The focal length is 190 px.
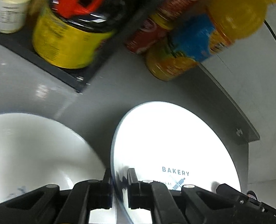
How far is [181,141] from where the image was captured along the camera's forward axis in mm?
207

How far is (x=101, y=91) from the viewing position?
11.38 inches

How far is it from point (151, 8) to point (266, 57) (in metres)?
0.346

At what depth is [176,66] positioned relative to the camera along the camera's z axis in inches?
13.21

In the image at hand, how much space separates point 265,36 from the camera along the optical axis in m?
0.305

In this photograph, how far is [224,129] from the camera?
494 millimetres

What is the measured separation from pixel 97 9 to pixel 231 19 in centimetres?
19.3

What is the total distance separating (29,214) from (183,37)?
1.021 ft

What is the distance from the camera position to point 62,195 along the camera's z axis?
0.085m

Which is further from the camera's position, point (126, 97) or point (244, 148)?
point (244, 148)

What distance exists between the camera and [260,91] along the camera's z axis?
1.389ft

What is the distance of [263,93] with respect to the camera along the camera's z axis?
0.425 metres

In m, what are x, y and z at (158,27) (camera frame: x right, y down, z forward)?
(0.037, -0.143, 0.299)

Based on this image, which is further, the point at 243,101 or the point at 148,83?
the point at 243,101

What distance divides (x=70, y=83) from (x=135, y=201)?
0.198m

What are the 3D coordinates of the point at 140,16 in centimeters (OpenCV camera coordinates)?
(0.3, -8.2, 14.8)

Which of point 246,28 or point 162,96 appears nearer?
point 246,28
